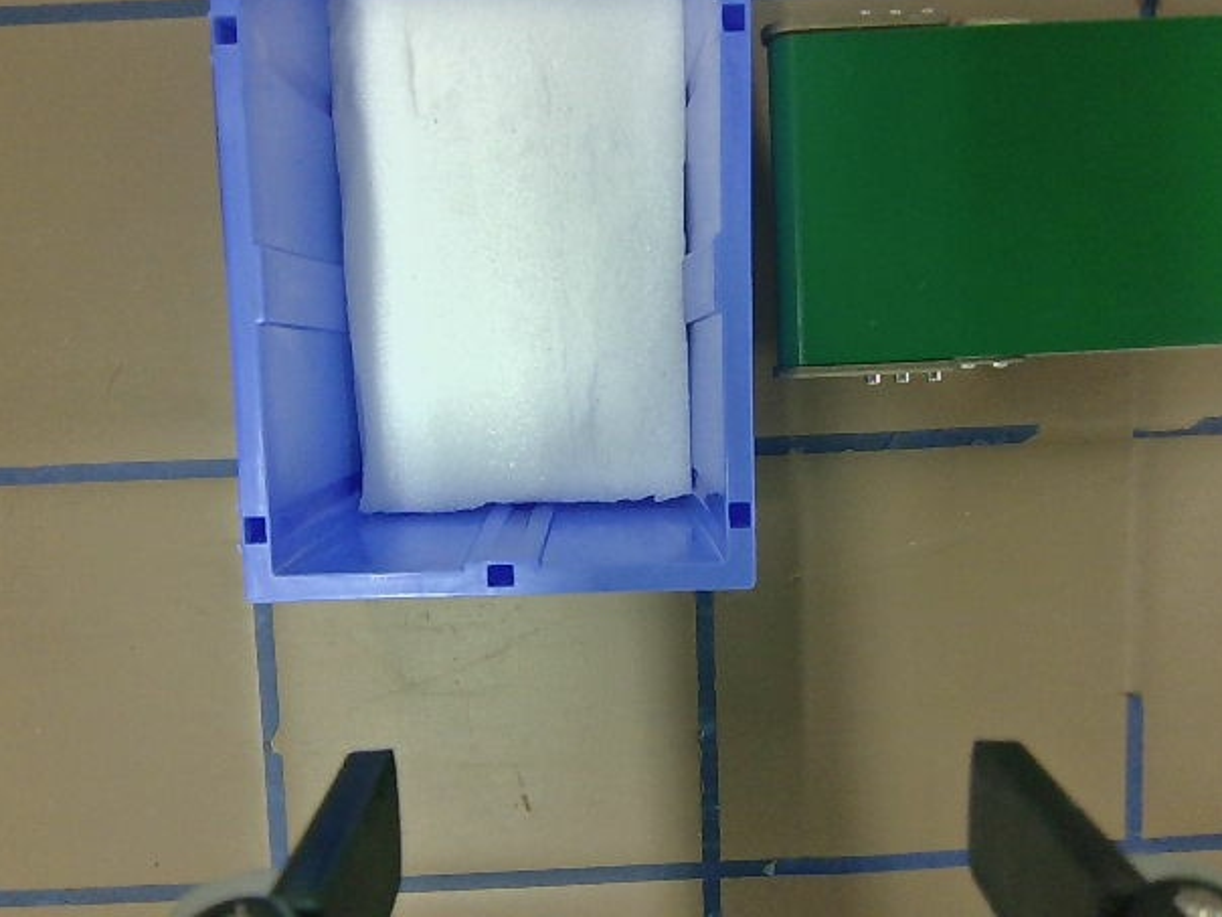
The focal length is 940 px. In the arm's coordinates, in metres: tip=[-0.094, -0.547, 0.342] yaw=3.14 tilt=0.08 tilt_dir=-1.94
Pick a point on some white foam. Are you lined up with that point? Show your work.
White foam: at (510, 108)
Going straight down, the gripper lands at: (624, 552)
Gap right in the image ≈ -0.048 m
Gap up in the image ≈ 0.205 m
Image right, in the arm's axes = (cos(yaw), sin(yaw)) = (cos(3.14), sin(3.14)) = (-1.000, 0.002)
Image up, in the arm's axes = (-sin(yaw), cos(yaw)) = (-0.002, -1.000)
Move = gap right · image right + gap up · image up = -0.048 · (-1.000, 0.002) + 0.205 · (-0.002, -1.000) = (0.048, -0.205) m
Goal = tip + move = (-0.094, -0.547) + (0.048, -0.205) = (-0.046, -0.752) m
Distance to move = √(0.048² + (-0.205)²) = 0.211 m
Lined up (within 0.02 m)? 0.211 ≥ 0.02, so no
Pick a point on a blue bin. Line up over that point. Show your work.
Blue bin: at (312, 547)
Going straight down, the gripper lands at: (624, 552)
Gap right in the image ≈ -0.135 m
Gap up in the image ≈ 0.001 m
Image right, in the arm's axes = (cos(yaw), sin(yaw)) = (cos(3.14), sin(3.14)) = (-1.000, 0.002)
Image up, in the arm's axes = (-sin(yaw), cos(yaw)) = (-0.002, -1.000)
Move = gap right · image right + gap up · image up = -0.135 · (-1.000, 0.002) + 0.001 · (-0.002, -1.000) = (0.135, -0.001) m
Goal = tip + move = (-0.094, -0.547) + (0.135, -0.001) = (0.041, -0.548) m
Distance to move = √(0.135² + (-0.001)²) = 0.135 m
Lined up already (within 0.02 m)? 0.135 ≥ 0.02, so no
